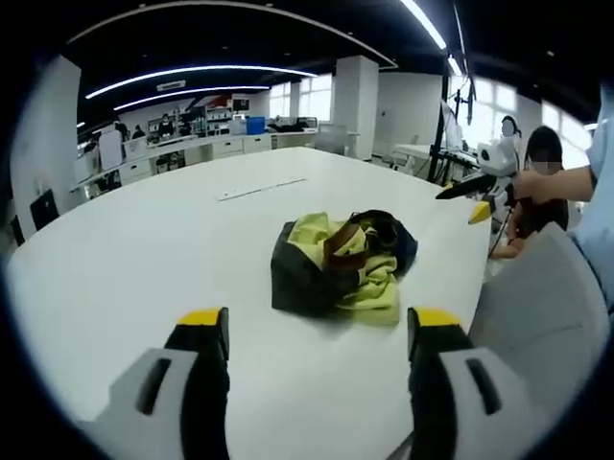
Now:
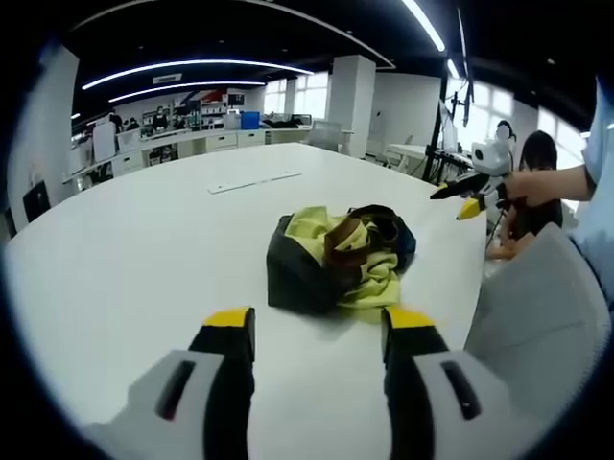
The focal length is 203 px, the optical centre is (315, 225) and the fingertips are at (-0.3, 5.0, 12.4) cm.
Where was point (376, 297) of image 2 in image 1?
[374, 299]
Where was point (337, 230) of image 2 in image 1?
[336, 236]
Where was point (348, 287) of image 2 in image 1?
[347, 291]
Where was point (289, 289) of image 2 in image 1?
[291, 293]
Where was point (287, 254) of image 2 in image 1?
[289, 260]
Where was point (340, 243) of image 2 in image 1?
[339, 249]
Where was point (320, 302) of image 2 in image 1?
[320, 304]
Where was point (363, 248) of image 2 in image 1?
[361, 253]
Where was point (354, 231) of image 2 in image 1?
[353, 236]
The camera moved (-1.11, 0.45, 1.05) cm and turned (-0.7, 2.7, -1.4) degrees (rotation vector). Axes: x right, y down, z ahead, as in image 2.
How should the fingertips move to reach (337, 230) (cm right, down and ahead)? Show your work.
Match in image 1: (336, 236)
Lens distortion: small
With the camera's turn undone = (336, 236) rotated by (0.7, -2.7, 1.4) degrees = (326, 234)
Parallax in x = 326 - 337 = -11 px
Pixels from centre = 326 - 315 = 11 px
Depth = (focal length · move right - pixels from centre · move ahead) / parallax = (203 · (-1.11) - 11 · 1.05) / (-11) = (-225.33 - 11.55) / (-11) = -236.88 / (-11) = 21.5 cm
Right of the camera = (x - centre x) · depth / focal length = (337 - 315) · 21.5 / 203 = 2.3 cm
Down from the camera = (y - centre y) · depth / focal length = (230 - 225) · 21.5 / 203 = 0.5 cm
From the fingertips = (right, down, depth) - fingertips = (2.3, 0.5, 21.5) - (-0.3, 5.0, 12.4) = (2.6, -4.5, 9.1) cm
Would closing now pinch that exact spot? no
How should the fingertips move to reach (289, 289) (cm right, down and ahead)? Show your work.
Match in image 1: (291, 293)
Lens distortion: small
With the camera's turn undone = (291, 293) rotated by (0.7, -2.7, 1.4) degrees = (280, 290)
Parallax in x = 280 - 289 = -9 px, too small to triangulate
Estimated depth ≈ 21.3 cm
Right of the camera ≈ -2.9 cm
Down from the camera ≈ 7.1 cm
From the fingertips = (right, down, depth) - fingertips = (-2.9, 7.1, 21.3) - (-0.3, 5.0, 12.4) = (-2.6, 2.1, 8.9) cm
Would closing now pinch that exact spot? no
